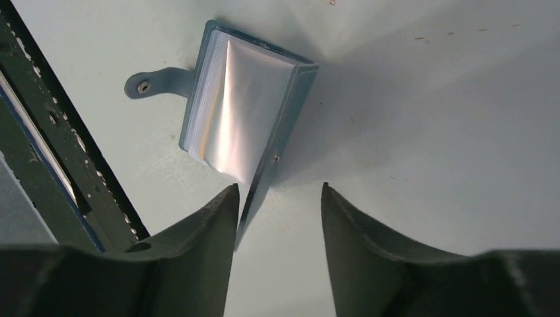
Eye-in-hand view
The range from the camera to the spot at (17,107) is 29.0cm.
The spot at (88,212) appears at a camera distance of 30.2cm.
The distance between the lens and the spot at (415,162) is 18.7cm.
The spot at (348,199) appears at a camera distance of 20.9cm.
